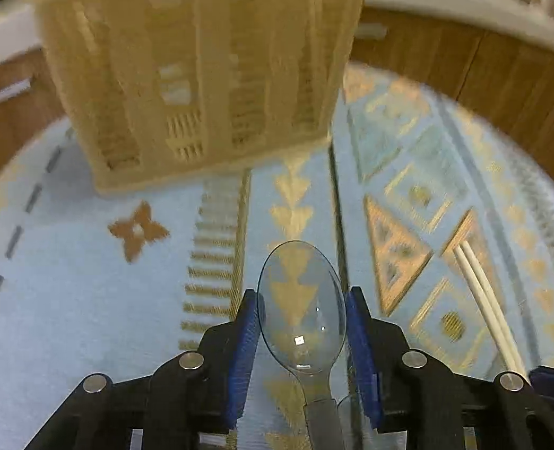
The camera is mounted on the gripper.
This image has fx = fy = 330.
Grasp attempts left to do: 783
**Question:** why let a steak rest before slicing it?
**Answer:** Resting helps the meat hold on to more of its juices when it's cut.

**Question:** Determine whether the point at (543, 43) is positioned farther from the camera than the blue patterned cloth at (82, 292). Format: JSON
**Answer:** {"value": true}

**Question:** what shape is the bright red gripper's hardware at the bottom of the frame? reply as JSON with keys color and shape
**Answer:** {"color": "black, not red", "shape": "two angled jaws"}

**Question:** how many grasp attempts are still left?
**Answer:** 783 grasp attempts

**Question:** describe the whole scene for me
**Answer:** A wrist camera looks across a light blue cloth with brown and tan motifs. Black gripper jaws at the bottom sit around a spoon-like item with a rounded head, and a tan container stands behind it. Pale thin strips are visible off to the right.

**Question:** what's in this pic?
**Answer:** A black gripper is around a rounded, spoon-like item with a thin handle, over a blue patterned cloth with a tan container behind it.

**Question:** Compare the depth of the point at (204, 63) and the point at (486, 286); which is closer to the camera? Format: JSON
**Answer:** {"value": "point at (204, 63)"}

